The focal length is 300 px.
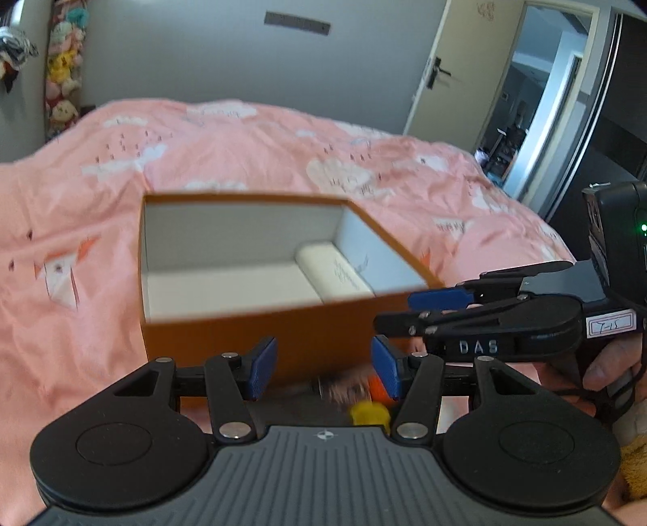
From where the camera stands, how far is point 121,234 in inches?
14.33

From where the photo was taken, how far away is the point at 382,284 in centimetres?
39.5

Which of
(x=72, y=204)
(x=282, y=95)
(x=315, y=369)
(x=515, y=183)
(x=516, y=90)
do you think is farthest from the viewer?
(x=516, y=90)

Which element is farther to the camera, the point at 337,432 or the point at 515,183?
the point at 515,183

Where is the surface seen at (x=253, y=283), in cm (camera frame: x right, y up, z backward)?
(-9.6, -1.8, -40.5)

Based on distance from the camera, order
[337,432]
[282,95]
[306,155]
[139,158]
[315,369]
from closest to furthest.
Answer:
[337,432], [315,369], [139,158], [306,155], [282,95]

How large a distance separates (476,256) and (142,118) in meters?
0.99

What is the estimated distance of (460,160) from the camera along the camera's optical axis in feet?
3.62

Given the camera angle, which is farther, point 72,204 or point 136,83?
point 136,83

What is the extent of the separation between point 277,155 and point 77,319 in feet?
1.48

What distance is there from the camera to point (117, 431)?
0.163 feet

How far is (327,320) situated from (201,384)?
6.30 inches

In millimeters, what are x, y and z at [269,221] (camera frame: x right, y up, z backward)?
(-75, 67, -408)

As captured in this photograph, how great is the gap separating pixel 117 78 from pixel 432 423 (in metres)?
2.17

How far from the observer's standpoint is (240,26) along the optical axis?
133.3cm

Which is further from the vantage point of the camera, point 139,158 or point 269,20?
point 269,20

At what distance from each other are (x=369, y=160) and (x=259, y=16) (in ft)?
4.80

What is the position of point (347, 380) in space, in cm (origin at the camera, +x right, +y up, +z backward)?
(2.5, -11.5, -30.2)

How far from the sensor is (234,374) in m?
0.10

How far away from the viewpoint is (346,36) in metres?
1.52

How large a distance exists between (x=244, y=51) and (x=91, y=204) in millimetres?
1656

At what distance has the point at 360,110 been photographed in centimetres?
189.9

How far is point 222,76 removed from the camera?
1521 millimetres
